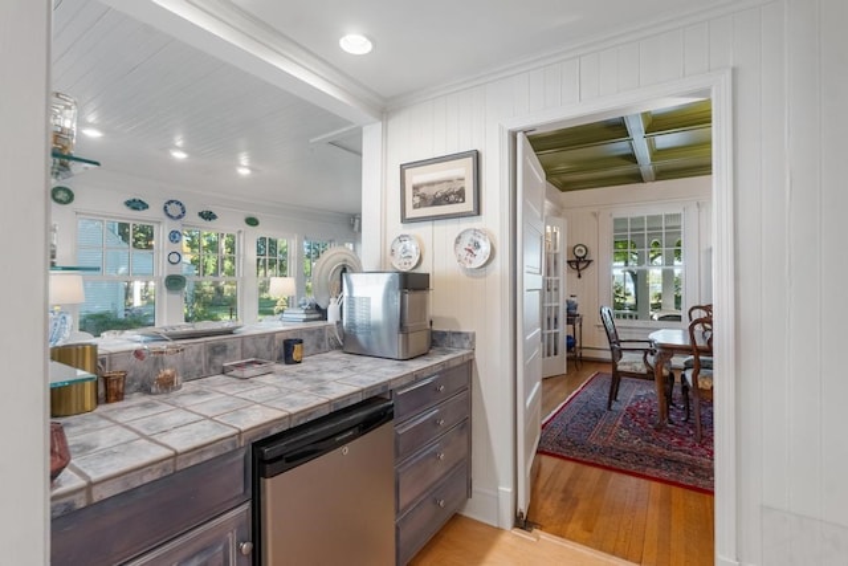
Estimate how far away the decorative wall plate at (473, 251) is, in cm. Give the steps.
Edges: (474, 227), (474, 270)
Actual size ≈ 23.1 cm
Apparent size = 270 - 227 = 43 px
Focal length ≈ 400 px
Depth = focal length · actual size / apparent size = 400 · 23.1 / 43 = 214.9 cm
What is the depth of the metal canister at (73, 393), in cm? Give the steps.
Edges: (74, 343), (74, 415)
Actual size ≈ 21.4 cm
Apparent size = 415 - 343 = 72 px
Depth = focal length · actual size / apparent size = 400 · 21.4 / 72 = 118.9 cm
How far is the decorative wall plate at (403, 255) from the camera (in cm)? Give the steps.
Edges: (405, 233), (405, 271)
Actual size ≈ 22.6 cm
Apparent size = 271 - 233 = 38 px
Depth = focal length · actual size / apparent size = 400 · 22.6 / 38 = 237.9 cm
